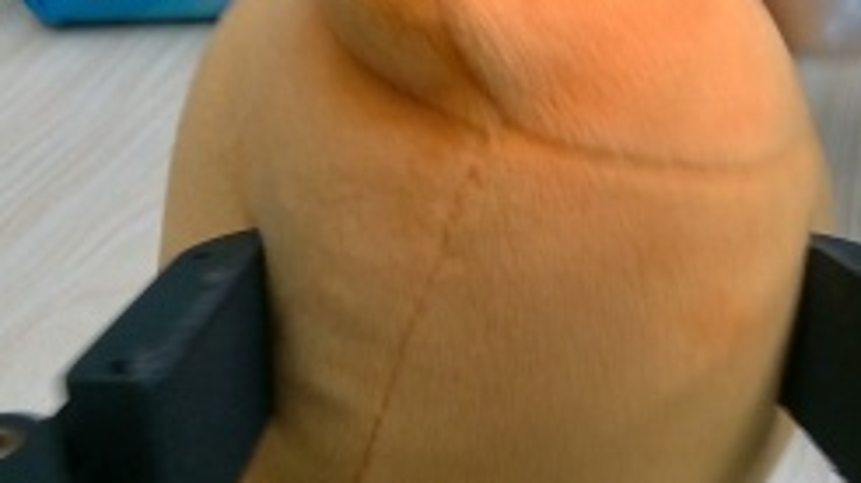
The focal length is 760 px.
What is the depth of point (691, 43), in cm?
7.9
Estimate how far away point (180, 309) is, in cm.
7.3
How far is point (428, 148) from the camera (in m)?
0.074
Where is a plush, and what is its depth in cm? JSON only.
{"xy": [502, 131], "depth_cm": 7.3}
